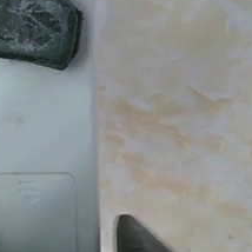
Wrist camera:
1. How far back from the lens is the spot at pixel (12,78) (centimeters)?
12.4 cm
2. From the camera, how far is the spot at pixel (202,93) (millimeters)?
333 mm
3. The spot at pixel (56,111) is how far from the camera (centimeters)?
12.5 cm
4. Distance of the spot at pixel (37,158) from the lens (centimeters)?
12.8 cm
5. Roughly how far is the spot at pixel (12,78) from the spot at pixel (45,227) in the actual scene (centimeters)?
4.0 cm
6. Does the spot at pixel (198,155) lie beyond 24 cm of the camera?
Yes
